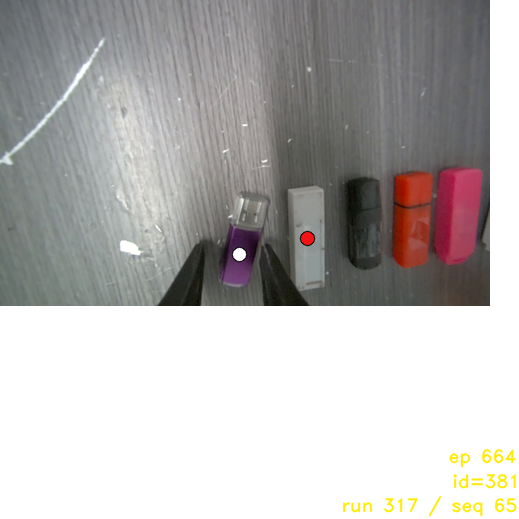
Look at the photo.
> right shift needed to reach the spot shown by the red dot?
yes
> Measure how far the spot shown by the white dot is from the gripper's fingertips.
5 millimeters
